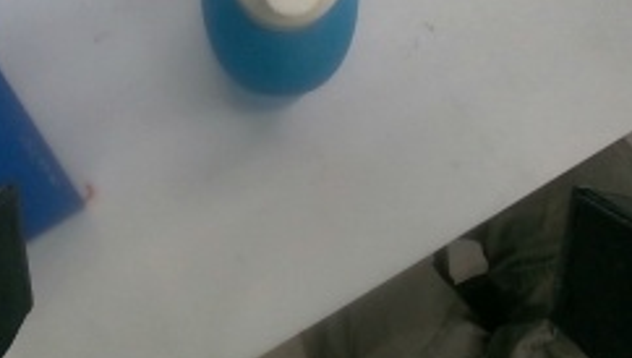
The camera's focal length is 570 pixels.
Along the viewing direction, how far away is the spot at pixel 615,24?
~14.7 inches
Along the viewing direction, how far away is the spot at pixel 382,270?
~14.5 inches
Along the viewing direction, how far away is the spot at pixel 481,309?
~22.8 inches
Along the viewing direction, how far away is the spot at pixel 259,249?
~13.9 inches
